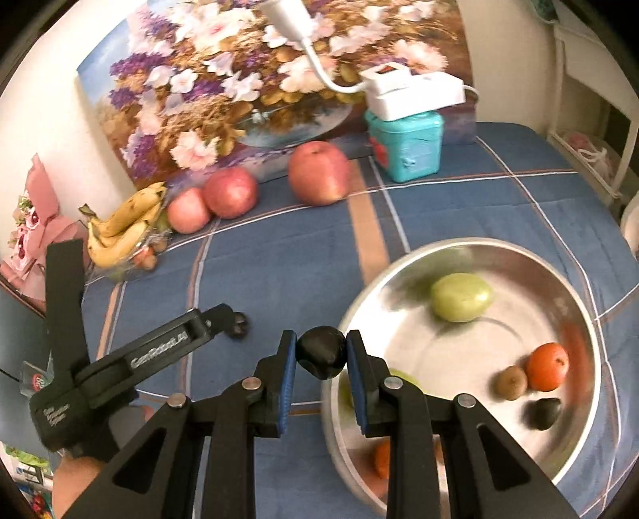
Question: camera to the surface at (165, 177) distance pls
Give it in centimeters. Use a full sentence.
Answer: The surface at (165, 177) has a depth from the camera of 33 cm.

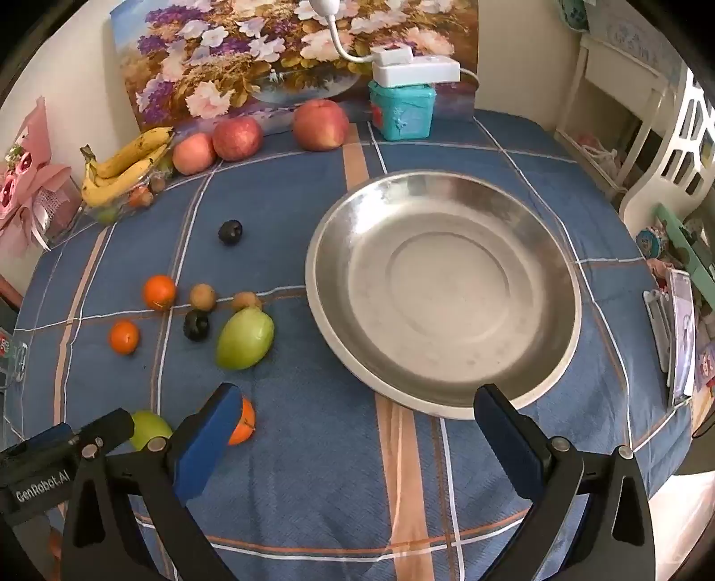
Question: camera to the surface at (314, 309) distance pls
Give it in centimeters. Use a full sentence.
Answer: The surface at (314, 309) has a depth from the camera of 18 cm.

